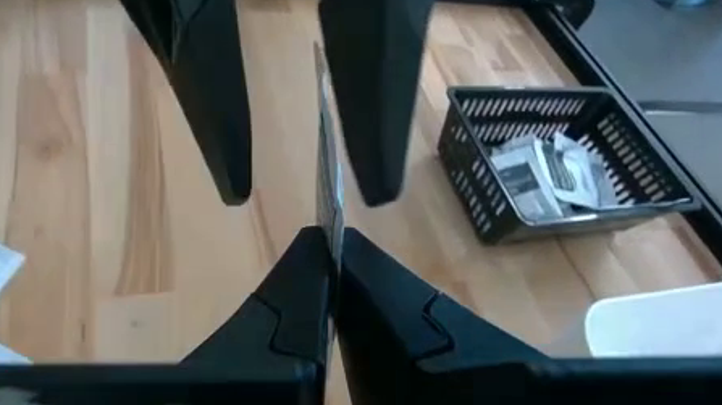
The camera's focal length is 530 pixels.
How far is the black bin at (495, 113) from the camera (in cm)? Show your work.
Actual span ≈ 15.6 cm
Edge pixels: (445, 168), (650, 144)
Span in the image = √((650 - 445)² + (168 - 144)²) = 206 px
Distance from the camera = focal length · actual span / span in the image = 530 · 15.6 / 206 = 40.1 cm
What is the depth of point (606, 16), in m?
2.539
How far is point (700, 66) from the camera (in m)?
2.454
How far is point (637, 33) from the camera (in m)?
2.506
